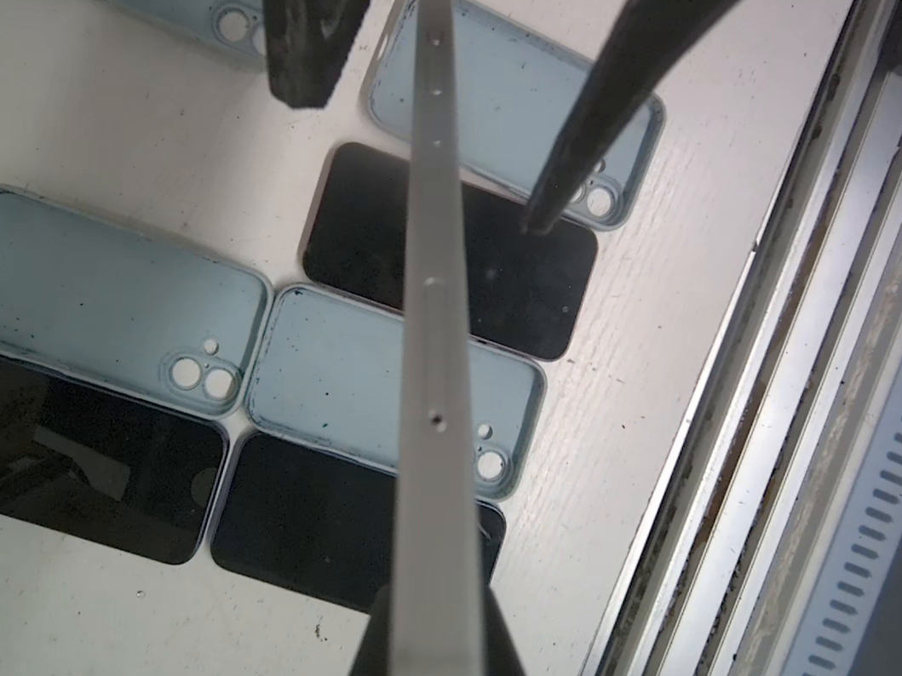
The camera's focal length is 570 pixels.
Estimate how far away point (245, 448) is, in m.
0.296
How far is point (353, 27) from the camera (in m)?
0.112
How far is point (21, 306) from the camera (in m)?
0.288
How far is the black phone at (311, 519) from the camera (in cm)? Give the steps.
Physical size ≈ 7.0 cm
Opposite edges: (290, 589), (332, 454)
Size in the image = √((332 - 290)² + (589 - 454)²) = 141 px
Distance from the camera = focal length · physical size / size in the image = 570 · 7.0 / 141 = 28.3 cm
